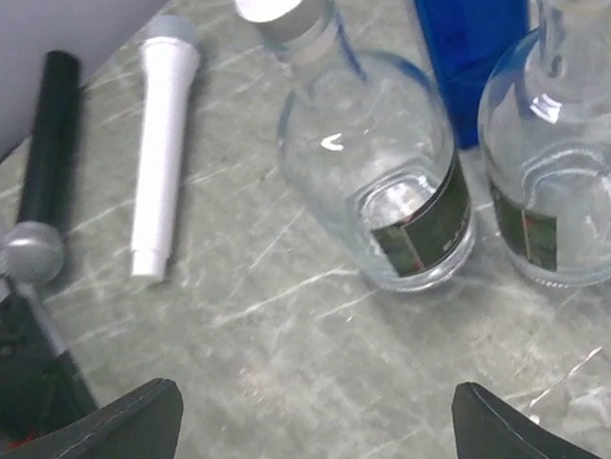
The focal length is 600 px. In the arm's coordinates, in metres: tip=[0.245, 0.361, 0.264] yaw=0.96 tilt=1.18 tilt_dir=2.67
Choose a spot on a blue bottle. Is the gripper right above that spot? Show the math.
Blue bottle: at (472, 21)
Where the gripper would land: (463, 455)
Error right in the picture: about 0.036 m
Error up in the picture: about 0.222 m
Picture right, in the arm's axes = (cos(yaw), sin(yaw)) = (cos(0.96), sin(0.96)) = (0.574, 0.819)
Picture up, in the arm's axes = (-sin(yaw), cos(yaw)) = (-0.819, 0.574)
Move = error right * picture right + error up * picture up = 0.036 * (0.574, 0.819) + 0.222 * (-0.819, 0.574) = (-0.161, 0.157) m
New position = tip + move = (0.245, 0.361) + (-0.161, 0.157) = (0.084, 0.518) m
Length of the move = sqrt((-0.161)^2 + 0.157^2) = 0.225 m
Lined up (within 0.02 m)? 0.225 >= 0.02, so no
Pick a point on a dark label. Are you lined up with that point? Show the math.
Dark label: at (420, 239)
Where the gripper would land: (463, 455)
Error right in the picture: about -0.005 m
Error up in the picture: about 0.115 m
Picture right, in the arm's axes = (cos(yaw), sin(yaw)) = (cos(0.96), sin(0.96)) = (0.574, 0.819)
Picture up, in the arm's axes = (-sin(yaw), cos(yaw)) = (-0.819, 0.574)
Move = error right * picture right + error up * picture up = -0.005 * (0.574, 0.819) + 0.115 * (-0.819, 0.574) = (-0.097, 0.062) m
New position = tip + move = (0.245, 0.361) + (-0.097, 0.062) = (0.148, 0.423) m
Length of the move = sqrt((-0.097)^2 + 0.062^2) = 0.115 m
Lined up (within 0.02 m)? 0.115 >= 0.02, so no
